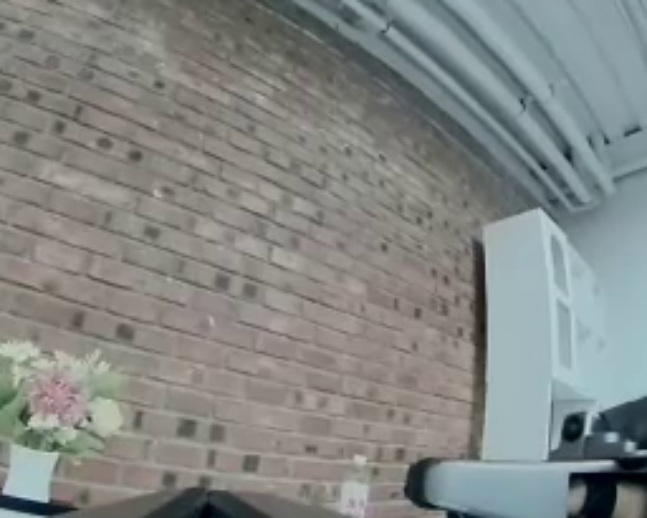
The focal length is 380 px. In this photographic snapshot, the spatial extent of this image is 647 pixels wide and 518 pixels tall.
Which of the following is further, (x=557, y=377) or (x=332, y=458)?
(x=557, y=377)

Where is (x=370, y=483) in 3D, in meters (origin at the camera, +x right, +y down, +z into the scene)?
(0.165, 0.660, 1.053)

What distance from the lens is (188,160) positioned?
921mm

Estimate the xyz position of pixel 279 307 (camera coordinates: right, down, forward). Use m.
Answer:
(-0.112, 0.125, 0.987)

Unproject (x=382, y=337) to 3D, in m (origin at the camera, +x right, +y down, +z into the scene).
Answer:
(0.191, 0.244, 1.218)

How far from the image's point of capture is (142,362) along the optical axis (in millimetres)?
722

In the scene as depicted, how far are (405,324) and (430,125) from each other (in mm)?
1015

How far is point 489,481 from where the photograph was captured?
0.17m

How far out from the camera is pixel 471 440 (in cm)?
143.9

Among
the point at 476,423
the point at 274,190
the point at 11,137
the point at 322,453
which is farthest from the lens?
the point at 476,423

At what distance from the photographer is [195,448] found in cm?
74.8

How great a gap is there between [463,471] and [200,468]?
2.462ft

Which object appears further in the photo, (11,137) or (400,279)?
(400,279)

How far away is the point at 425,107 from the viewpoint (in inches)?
72.34

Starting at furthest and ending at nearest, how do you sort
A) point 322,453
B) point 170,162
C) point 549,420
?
point 549,420 > point 322,453 > point 170,162

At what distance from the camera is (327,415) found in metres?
1.01

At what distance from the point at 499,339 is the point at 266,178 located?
42.84 inches

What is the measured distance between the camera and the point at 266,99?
1.16 m

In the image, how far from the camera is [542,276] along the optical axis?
1.44m

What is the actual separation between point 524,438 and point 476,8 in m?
1.60

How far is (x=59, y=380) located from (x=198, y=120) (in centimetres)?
84.6

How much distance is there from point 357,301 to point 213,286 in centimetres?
47.6

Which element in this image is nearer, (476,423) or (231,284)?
(231,284)
